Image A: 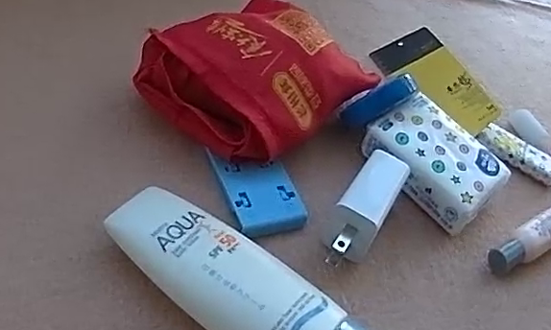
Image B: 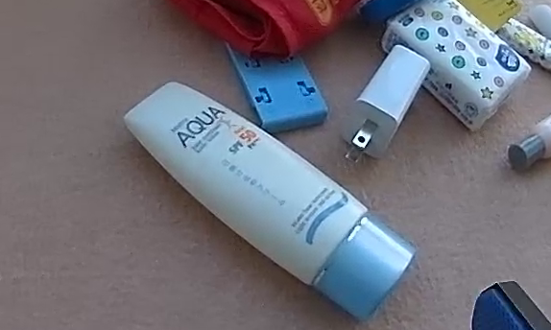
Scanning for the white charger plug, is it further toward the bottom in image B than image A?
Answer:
no
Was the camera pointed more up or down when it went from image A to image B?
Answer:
down
